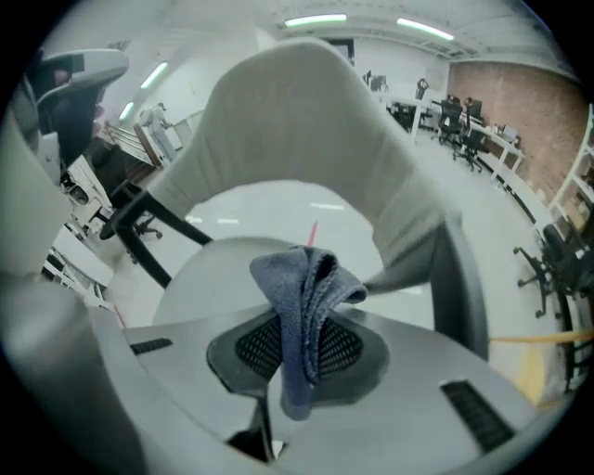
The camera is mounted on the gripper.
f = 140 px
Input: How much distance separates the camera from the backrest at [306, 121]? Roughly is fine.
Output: roughly 195 millimetres
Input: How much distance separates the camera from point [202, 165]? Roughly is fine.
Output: roughly 264 millimetres
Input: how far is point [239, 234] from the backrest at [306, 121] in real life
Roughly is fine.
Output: roughly 929 millimetres
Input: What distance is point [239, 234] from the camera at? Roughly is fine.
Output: roughly 970 millimetres
